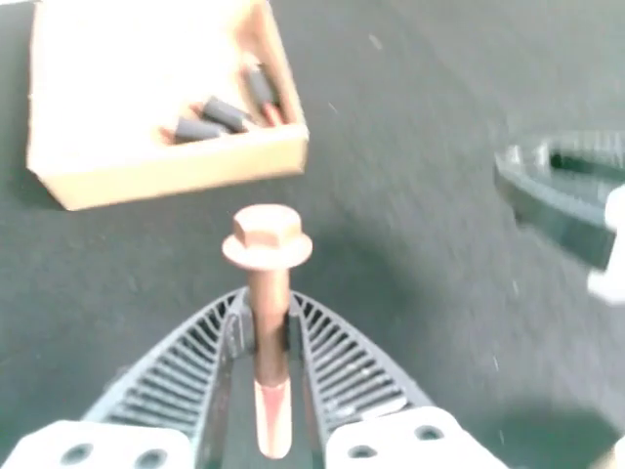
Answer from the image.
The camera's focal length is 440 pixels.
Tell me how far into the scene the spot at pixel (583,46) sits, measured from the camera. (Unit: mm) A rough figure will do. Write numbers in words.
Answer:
Three hundred seventy millimetres
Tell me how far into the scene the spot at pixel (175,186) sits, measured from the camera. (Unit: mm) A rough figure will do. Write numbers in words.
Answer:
Three hundred four millimetres
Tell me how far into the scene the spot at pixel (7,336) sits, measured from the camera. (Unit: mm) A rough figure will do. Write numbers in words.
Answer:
Two hundred fifty-seven millimetres
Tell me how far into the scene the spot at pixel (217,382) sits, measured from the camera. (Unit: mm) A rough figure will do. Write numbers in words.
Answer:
Ninety-two millimetres
